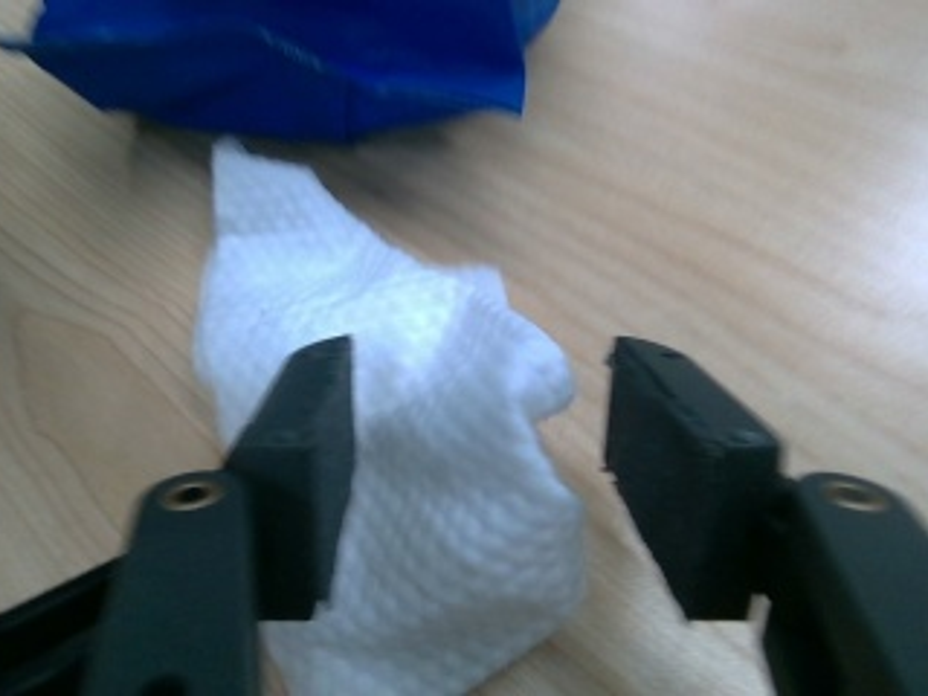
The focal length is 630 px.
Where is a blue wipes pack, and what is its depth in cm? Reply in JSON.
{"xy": [282, 56], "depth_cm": 13.1}
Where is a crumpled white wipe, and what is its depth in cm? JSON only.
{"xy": [413, 436], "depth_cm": 9.5}
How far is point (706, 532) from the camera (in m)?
0.07
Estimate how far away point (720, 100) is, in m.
0.18
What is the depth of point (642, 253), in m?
0.15
